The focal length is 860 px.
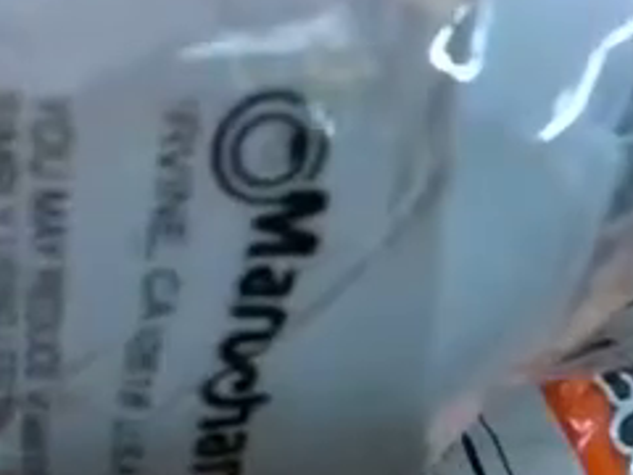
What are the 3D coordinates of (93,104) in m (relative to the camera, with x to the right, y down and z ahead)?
(-0.013, -0.008, 0.048)

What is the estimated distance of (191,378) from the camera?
60mm

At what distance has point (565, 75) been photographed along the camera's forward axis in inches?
2.17

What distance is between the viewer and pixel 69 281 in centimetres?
5.4

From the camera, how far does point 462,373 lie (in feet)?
0.213

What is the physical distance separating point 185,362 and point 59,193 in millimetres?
16

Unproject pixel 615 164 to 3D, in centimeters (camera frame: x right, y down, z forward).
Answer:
(1.8, -0.4, 5.8)

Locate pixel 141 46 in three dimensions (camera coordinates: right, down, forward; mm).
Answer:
(-10, -11, 48)

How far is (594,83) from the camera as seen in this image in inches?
2.20

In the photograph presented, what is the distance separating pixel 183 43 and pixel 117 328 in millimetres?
20

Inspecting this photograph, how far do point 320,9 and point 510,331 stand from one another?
0.090 ft

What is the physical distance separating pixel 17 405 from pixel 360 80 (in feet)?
0.110

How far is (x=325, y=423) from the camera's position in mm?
65

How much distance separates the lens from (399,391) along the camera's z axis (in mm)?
64

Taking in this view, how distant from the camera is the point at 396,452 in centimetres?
6.9

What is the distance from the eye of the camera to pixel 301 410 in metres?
0.064
